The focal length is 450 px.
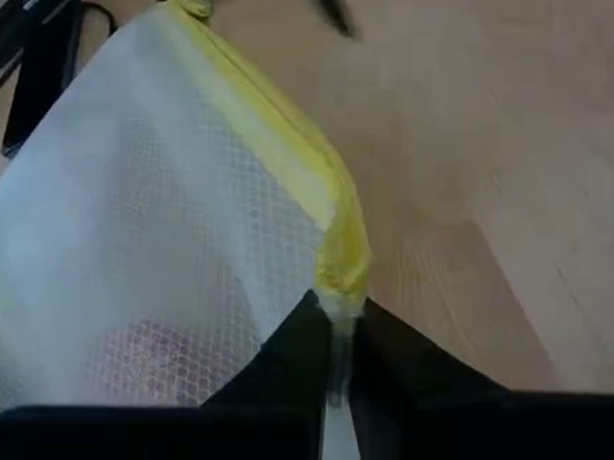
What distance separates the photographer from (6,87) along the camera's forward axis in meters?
0.454

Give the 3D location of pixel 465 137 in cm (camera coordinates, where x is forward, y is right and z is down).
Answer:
(18.0, 6.2, -3.7)

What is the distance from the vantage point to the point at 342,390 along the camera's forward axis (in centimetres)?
9.3

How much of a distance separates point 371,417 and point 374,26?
202 mm

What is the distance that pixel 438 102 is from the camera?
192 millimetres

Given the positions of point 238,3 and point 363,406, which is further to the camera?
point 238,3

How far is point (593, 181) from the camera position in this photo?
15.2 cm

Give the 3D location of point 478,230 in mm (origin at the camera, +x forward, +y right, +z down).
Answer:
(163, 61, 0)

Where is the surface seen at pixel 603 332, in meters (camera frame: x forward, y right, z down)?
(0.135, 0.087, 0.030)

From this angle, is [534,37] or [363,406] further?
[534,37]

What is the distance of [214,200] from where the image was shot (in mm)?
190

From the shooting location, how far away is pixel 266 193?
6.65 inches

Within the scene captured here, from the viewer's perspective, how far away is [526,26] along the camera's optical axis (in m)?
0.185

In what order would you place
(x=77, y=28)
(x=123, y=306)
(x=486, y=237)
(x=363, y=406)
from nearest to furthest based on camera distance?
(x=363, y=406)
(x=486, y=237)
(x=123, y=306)
(x=77, y=28)

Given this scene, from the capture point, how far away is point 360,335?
79 millimetres

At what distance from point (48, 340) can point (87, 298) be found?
31mm

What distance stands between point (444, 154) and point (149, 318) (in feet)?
0.468

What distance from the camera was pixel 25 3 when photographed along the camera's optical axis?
45.1 cm

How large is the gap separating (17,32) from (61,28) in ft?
0.322

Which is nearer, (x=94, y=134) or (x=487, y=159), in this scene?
(x=487, y=159)

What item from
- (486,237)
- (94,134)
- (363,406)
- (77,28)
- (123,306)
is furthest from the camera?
(77,28)

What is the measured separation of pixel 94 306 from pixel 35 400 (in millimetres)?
51

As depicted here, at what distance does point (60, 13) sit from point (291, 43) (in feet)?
1.030
